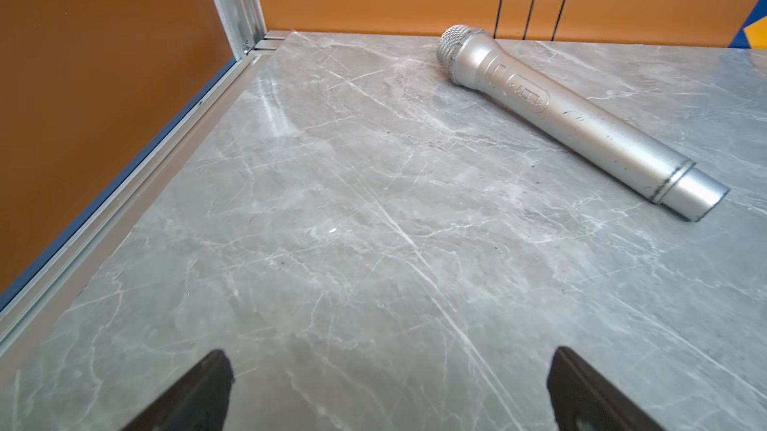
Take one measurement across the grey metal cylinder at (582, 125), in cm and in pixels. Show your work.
Physical span ≈ 22.4 cm
Opposite edges: (441, 39), (714, 205)
Apparent span = sqrt((714 - 441)^2 + (205 - 39)^2) = 320 px
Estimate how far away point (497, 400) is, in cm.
14.5
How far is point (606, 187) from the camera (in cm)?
22.6
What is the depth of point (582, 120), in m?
0.233
